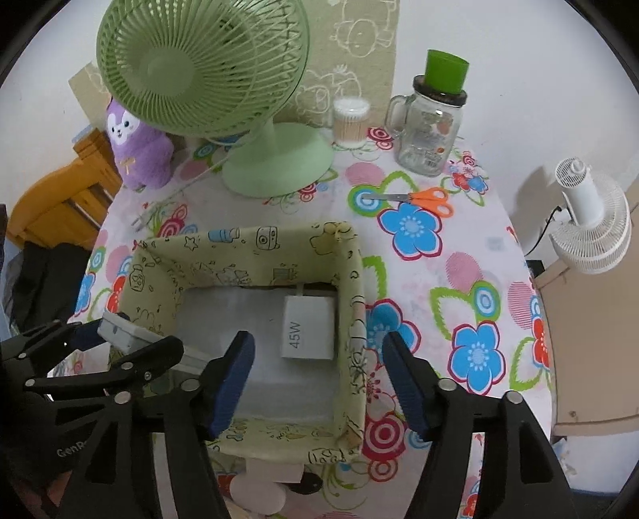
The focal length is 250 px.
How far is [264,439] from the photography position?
0.409ft

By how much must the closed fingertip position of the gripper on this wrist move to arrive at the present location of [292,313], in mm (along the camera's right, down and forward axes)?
(-23, -2, 80)

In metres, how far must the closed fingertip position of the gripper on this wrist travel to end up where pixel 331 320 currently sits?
0.078

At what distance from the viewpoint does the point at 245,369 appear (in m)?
0.104

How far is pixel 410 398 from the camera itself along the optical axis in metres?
0.078

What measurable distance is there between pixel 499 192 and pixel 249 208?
63.7cm

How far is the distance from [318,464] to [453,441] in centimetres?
19.1

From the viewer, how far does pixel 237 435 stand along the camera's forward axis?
12.5cm

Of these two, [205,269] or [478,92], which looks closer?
[205,269]

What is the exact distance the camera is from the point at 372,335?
23.1 centimetres

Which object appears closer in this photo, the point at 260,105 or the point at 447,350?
the point at 260,105

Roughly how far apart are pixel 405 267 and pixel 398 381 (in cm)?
18.6

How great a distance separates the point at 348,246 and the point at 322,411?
14.7 centimetres

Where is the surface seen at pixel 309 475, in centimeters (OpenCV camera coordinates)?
(-0.7, 18.6, 16.9)

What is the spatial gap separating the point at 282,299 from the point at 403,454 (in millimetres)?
199

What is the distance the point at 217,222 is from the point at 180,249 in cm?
13.1

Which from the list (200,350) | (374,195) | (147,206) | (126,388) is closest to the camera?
(126,388)

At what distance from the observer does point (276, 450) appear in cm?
11.1

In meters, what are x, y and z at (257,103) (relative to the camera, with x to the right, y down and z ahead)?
(-0.052, -0.150, 0.174)

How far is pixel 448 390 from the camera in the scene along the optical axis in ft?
0.226

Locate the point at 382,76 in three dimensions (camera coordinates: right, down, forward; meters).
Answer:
(0.106, -0.318, 0.293)

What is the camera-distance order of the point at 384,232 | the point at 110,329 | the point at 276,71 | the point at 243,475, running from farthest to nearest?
the point at 384,232, the point at 243,475, the point at 276,71, the point at 110,329

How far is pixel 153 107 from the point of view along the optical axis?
150 mm

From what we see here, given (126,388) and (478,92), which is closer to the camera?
(126,388)

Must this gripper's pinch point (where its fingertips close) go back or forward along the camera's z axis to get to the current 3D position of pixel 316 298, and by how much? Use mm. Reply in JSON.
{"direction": "forward", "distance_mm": 85}

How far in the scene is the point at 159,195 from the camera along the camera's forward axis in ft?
1.122

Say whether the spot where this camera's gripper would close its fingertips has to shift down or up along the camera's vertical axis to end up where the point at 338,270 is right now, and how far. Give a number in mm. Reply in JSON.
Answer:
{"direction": "up", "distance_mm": 38}
